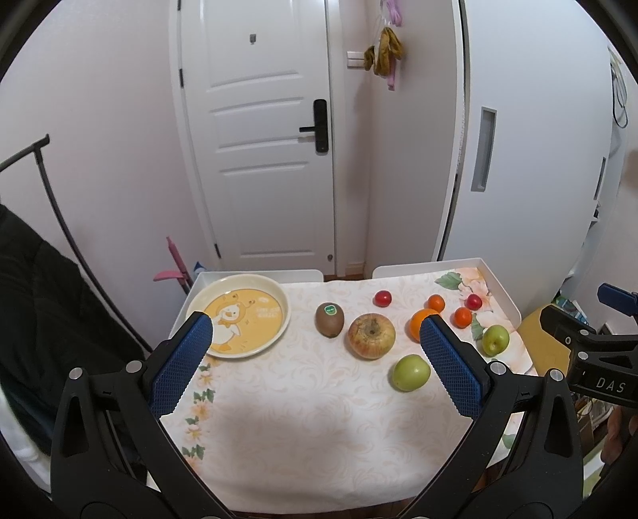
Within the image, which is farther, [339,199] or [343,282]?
[339,199]

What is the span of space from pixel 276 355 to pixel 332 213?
1.08 metres

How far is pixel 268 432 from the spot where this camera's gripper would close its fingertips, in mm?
261

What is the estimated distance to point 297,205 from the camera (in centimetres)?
133.9

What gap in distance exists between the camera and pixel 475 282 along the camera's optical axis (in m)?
0.47

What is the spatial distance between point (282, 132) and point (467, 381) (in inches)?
48.43

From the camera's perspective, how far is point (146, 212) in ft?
2.79

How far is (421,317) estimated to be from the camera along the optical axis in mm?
362

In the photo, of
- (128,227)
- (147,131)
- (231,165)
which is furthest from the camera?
(231,165)

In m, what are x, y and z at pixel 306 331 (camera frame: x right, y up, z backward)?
(-0.019, -0.151, -0.408)

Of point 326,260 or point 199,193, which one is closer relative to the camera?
point 199,193

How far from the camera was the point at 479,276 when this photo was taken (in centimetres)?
47.2

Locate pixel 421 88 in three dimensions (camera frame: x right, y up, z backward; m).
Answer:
(0.265, 0.398, -0.495)

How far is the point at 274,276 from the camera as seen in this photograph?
495mm

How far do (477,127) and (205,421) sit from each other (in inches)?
28.35

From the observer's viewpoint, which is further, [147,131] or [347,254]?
[347,254]

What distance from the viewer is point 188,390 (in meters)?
0.30

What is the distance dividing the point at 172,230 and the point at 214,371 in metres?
0.95

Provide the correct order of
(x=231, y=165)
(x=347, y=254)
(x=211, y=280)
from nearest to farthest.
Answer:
(x=211, y=280), (x=231, y=165), (x=347, y=254)

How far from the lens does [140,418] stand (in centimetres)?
4.0

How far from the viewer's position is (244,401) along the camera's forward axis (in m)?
0.30

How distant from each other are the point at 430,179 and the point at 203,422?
2.228ft

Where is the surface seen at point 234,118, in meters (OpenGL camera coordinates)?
(-0.415, 0.624, -1.059)

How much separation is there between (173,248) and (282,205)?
82.9 centimetres

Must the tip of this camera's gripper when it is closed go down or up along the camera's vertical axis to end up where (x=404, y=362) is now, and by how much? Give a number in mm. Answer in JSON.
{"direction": "down", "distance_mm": 129}

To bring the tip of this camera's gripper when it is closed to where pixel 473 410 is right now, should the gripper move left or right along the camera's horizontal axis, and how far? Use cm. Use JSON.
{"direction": "right", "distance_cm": 5.2}

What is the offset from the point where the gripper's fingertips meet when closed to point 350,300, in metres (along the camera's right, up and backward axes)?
(0.064, -0.073, -0.333)
